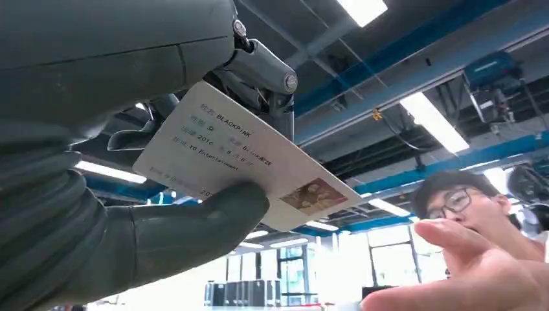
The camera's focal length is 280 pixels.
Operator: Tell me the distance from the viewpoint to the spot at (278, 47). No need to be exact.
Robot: From the lens, the spot at (278, 47) is about 2.2 meters away.
